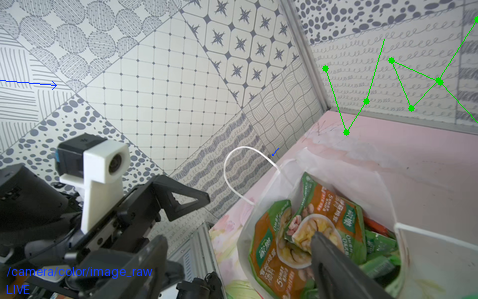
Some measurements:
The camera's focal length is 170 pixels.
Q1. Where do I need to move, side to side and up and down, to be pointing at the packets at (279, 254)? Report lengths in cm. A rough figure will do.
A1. right: 7 centimetres / down: 18 centimetres

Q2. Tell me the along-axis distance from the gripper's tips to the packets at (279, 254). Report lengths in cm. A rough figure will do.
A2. ~11 centimetres

